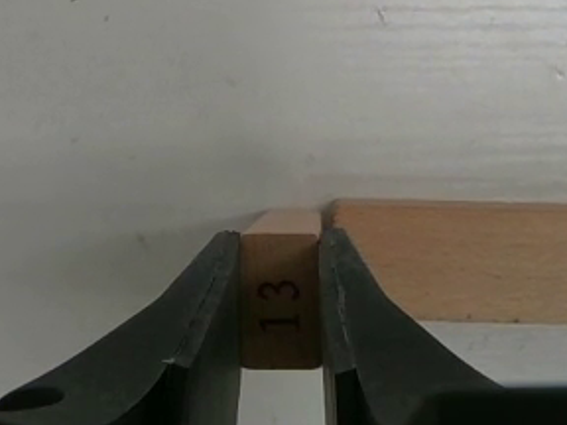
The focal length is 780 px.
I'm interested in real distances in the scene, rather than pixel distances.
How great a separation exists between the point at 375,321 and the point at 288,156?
0.393 ft

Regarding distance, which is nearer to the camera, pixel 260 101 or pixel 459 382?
pixel 459 382

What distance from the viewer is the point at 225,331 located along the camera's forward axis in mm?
104

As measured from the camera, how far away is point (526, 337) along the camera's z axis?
21.7 centimetres

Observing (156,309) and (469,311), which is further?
(469,311)

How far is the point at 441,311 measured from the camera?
8.02 inches

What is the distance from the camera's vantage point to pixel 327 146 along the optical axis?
21.2 centimetres

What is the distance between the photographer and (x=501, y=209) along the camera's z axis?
19.9cm

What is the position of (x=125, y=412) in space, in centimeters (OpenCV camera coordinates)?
(-1.3, 1.7, 6.8)

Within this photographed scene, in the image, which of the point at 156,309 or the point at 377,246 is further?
the point at 377,246

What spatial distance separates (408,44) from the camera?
20.7cm

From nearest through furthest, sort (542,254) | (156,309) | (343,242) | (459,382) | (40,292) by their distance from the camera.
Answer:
1. (459,382)
2. (156,309)
3. (343,242)
4. (542,254)
5. (40,292)

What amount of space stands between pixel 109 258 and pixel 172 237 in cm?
1.9

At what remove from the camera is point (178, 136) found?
214mm

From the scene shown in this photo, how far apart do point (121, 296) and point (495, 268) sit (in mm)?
102

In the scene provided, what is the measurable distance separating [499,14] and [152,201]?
107 millimetres

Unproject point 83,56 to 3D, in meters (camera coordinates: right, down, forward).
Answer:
(-0.055, -0.043, 0.212)

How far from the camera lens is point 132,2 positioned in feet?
0.686

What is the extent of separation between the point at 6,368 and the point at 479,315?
0.133 meters

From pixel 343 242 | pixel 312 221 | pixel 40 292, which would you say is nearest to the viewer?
pixel 343 242

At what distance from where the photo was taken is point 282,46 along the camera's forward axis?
0.685ft

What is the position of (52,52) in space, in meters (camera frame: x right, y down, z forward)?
(-0.063, -0.044, 0.213)

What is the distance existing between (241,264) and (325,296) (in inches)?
1.46
